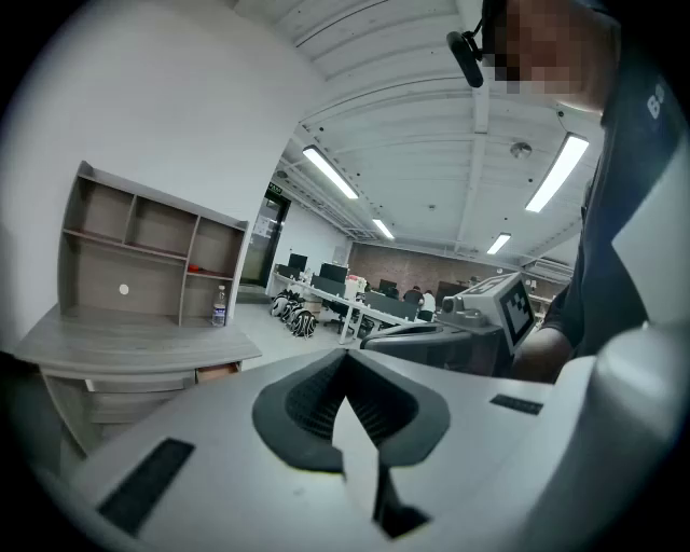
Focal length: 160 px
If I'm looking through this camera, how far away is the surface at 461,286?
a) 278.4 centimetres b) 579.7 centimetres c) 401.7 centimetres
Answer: c
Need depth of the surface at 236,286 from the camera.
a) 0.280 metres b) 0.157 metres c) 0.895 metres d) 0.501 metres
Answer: c
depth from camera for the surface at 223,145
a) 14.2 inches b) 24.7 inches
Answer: b
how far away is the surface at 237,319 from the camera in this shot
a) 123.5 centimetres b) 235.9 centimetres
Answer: b
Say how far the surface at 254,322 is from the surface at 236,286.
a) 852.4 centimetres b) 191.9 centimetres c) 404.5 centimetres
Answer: b
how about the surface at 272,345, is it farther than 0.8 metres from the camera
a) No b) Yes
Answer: b
